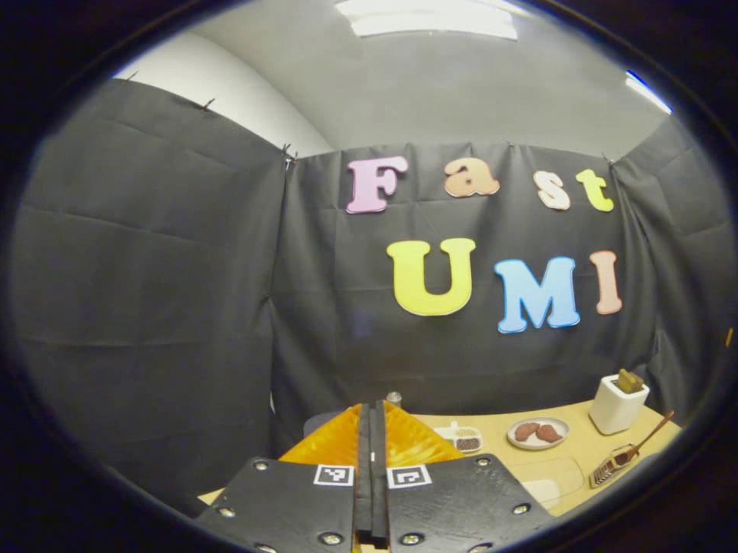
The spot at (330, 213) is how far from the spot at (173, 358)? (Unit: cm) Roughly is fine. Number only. 98
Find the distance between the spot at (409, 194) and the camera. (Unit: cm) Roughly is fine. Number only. 105
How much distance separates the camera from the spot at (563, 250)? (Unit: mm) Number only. 802
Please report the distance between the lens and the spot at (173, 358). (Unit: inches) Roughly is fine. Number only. 24
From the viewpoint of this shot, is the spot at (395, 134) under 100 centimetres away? no
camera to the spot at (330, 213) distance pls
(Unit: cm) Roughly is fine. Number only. 113
